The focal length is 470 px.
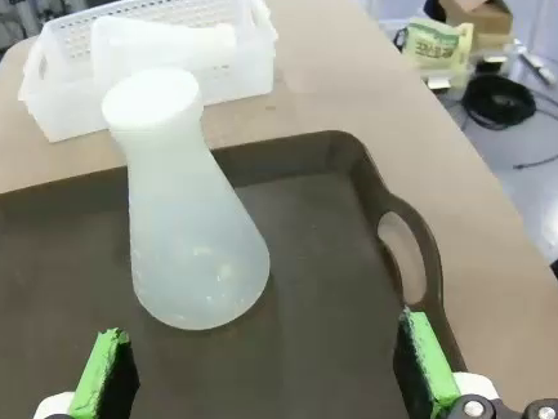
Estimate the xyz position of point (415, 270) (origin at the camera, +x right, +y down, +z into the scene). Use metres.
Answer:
(0.104, 0.045, 0.343)

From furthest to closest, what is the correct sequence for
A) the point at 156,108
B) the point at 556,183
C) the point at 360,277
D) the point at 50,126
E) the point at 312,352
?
the point at 556,183, the point at 50,126, the point at 360,277, the point at 312,352, the point at 156,108

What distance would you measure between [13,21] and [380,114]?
2852 millimetres

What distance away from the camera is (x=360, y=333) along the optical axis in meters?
0.317

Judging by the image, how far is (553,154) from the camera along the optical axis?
1.747 meters

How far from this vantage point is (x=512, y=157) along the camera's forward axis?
5.692 ft

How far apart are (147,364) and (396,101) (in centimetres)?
37.8

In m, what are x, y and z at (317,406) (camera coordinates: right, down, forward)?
(0.026, 0.127, 0.284)

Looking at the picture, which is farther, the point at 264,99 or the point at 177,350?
the point at 264,99

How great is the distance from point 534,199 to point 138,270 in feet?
5.435

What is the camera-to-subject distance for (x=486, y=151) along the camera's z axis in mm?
1766

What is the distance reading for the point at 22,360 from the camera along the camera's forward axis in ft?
1.027

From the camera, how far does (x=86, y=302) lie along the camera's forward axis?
0.347m

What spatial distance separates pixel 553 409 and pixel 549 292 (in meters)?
0.301

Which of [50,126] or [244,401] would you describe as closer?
[244,401]

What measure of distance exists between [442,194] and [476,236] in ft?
0.177

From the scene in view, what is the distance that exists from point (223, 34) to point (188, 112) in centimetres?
34.6

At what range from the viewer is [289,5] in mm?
697

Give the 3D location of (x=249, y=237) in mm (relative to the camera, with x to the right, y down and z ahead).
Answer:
(-20, 19, 314)

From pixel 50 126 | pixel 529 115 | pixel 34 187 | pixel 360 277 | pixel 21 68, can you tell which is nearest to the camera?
pixel 360 277

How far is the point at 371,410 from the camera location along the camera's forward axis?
0.278 metres

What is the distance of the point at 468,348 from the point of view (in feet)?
1.013
